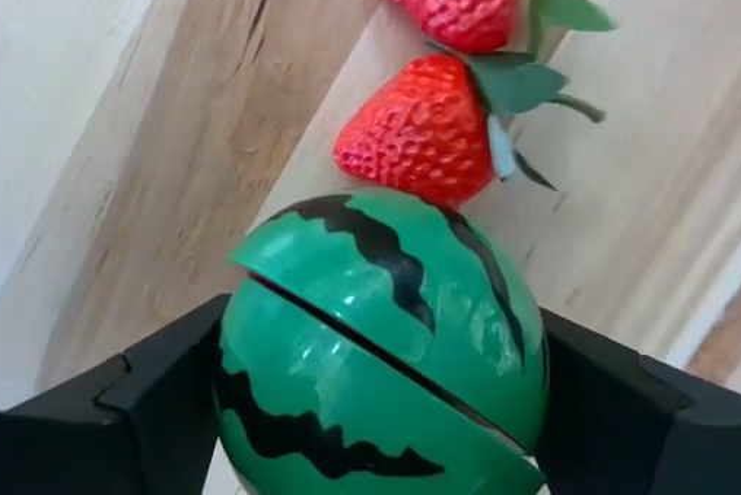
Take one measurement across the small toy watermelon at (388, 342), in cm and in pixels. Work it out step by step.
True span ≈ 5.1 cm
Endpoints: (220, 342), (544, 342)
Span in pixels = 544 − 220 = 324 px
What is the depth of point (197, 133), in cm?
11.2
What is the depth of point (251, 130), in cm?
11.3
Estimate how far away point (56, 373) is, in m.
0.118
